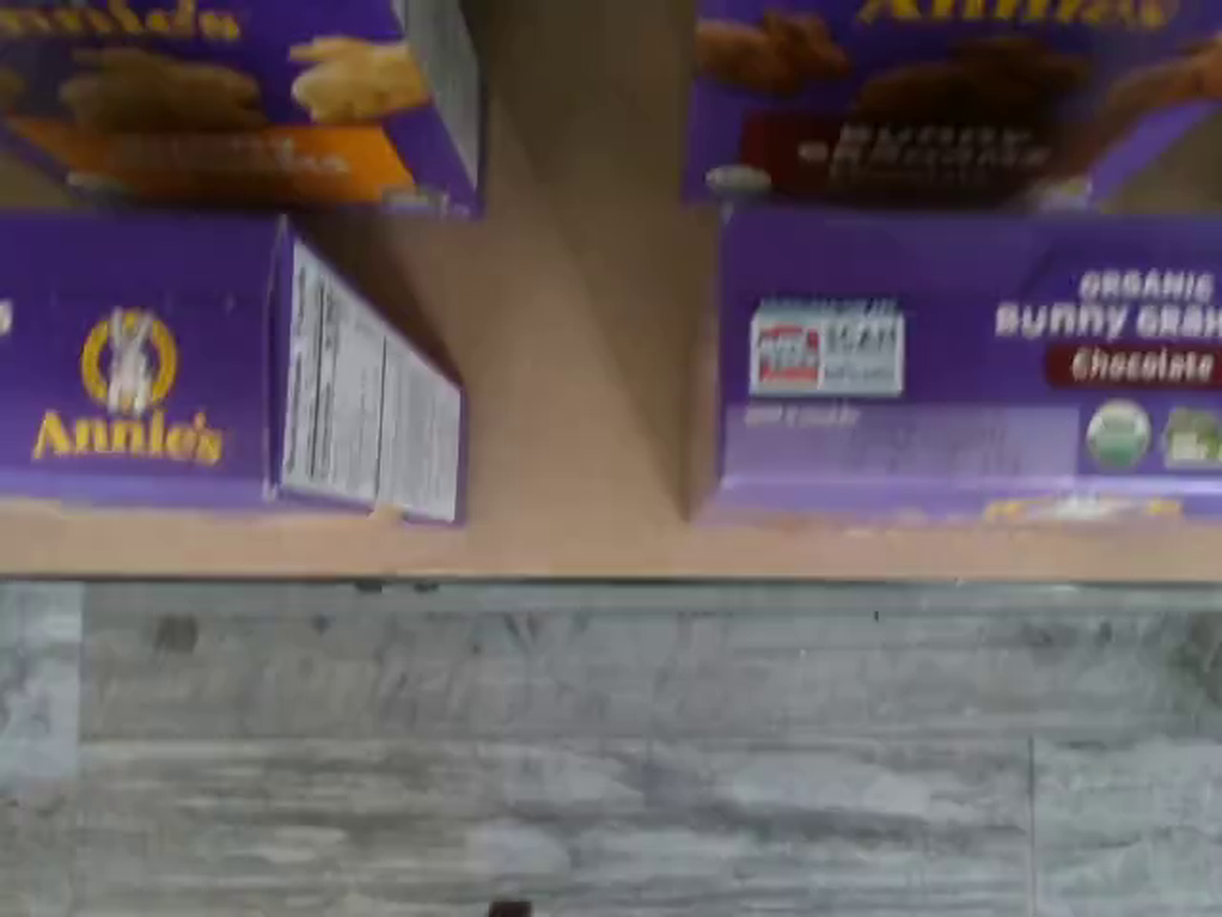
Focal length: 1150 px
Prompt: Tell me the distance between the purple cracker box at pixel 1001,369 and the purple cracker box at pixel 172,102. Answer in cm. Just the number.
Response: 22.5

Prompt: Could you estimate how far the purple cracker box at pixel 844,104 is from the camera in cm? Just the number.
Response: 30.6

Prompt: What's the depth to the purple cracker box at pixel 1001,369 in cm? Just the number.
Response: 18.7

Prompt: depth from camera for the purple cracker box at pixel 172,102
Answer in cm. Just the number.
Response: 29.9

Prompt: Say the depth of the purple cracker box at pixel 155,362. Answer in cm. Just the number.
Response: 19.2

